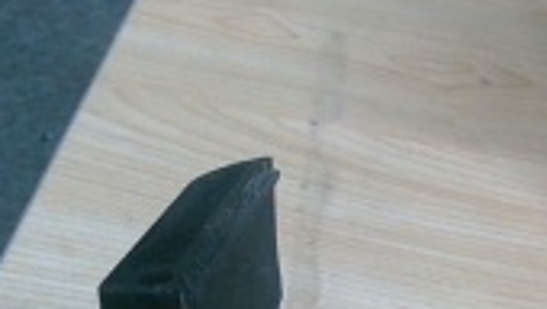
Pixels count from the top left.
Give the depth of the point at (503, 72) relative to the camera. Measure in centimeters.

28.1

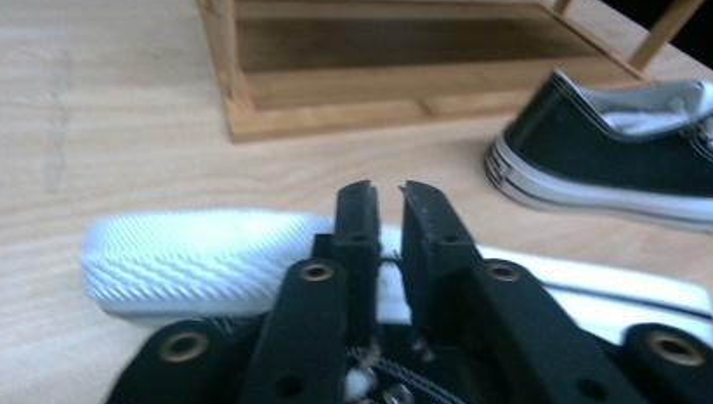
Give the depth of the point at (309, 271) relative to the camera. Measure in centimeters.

7.4

